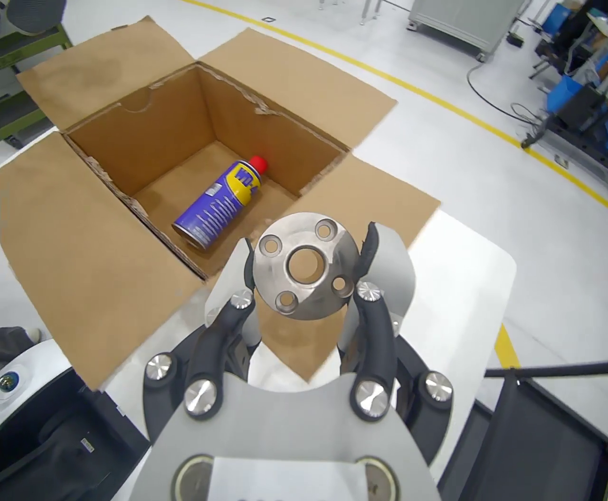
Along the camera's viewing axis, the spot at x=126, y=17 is 203.6 centimeters out.
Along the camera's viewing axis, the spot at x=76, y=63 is 28.8 centimeters out.
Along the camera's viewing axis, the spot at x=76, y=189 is 23.2 centimeters out.
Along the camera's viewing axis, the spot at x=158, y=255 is 21.0 centimeters out.
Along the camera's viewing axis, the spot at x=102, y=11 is 207.5 centimeters out.
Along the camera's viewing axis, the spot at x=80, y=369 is 16.9 centimeters out.
